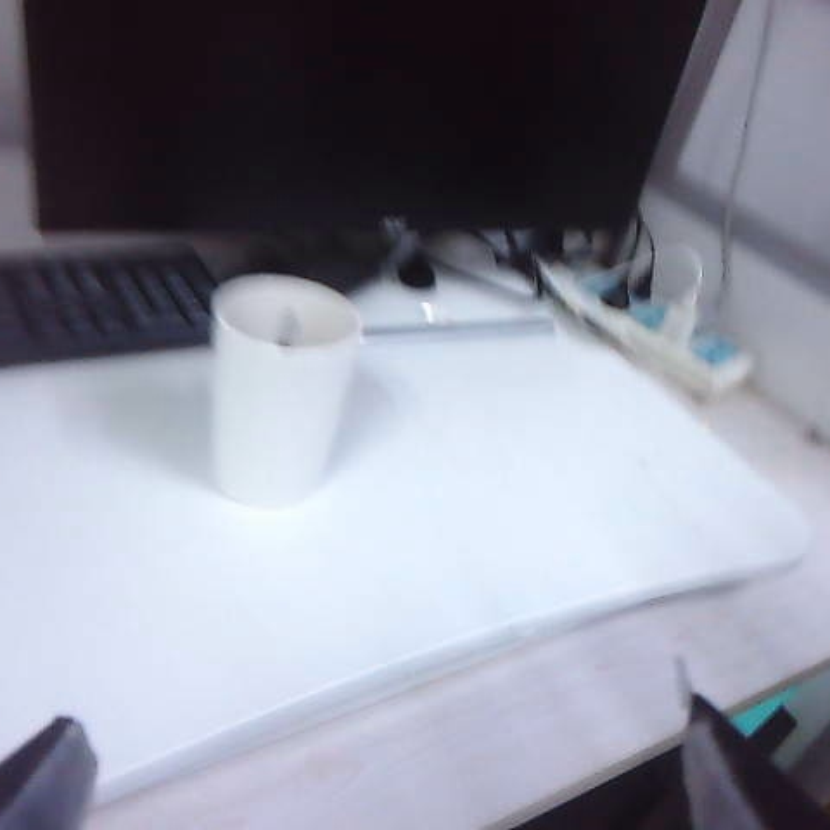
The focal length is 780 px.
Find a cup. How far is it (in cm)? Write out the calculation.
Position in the image: (275, 459)
Opposite edges: (286, 275), (286, 504)
Apparent size = 504 - 275 = 229 px
True size ≈ 14.0 cm
Distance = focal length × true size / apparent size = 780 × 14.0 / 229 = 47.7 cm
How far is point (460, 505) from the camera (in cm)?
54.0
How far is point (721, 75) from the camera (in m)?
0.903
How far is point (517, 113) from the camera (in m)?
0.657
